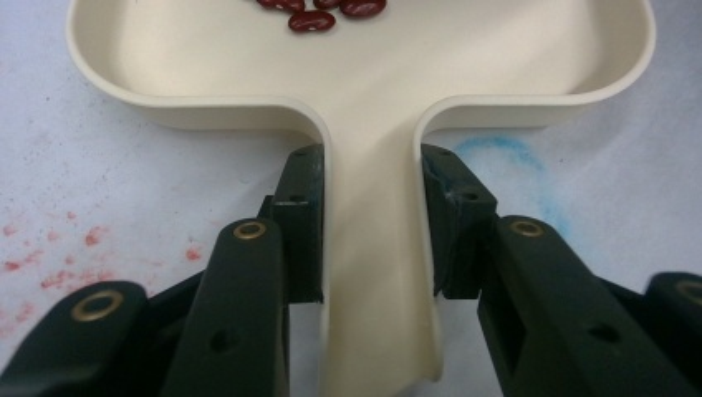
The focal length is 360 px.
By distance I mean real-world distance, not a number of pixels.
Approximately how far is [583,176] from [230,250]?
0.12 metres

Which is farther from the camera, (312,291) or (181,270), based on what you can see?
(181,270)

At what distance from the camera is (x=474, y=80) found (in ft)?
0.39

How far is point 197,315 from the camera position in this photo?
0.05 m

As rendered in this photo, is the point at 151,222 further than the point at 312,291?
Yes

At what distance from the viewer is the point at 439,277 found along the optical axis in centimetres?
8.3

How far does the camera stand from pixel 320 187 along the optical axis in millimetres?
81

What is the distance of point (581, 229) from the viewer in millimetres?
118

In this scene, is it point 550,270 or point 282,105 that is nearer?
point 550,270

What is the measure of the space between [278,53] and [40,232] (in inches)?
3.78

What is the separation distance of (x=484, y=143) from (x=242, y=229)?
91 millimetres

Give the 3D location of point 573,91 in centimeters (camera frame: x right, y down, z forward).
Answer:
(7.2, -3.5, 11.6)

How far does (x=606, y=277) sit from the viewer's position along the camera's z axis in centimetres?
11.5

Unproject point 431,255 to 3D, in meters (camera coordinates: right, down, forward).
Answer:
(0.020, 0.014, 0.088)

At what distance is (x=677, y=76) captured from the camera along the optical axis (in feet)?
0.44

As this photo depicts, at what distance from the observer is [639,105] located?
0.13 m

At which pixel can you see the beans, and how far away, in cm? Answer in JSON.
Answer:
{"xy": [312, 20], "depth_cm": 12.3}

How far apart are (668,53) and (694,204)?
0.06 m
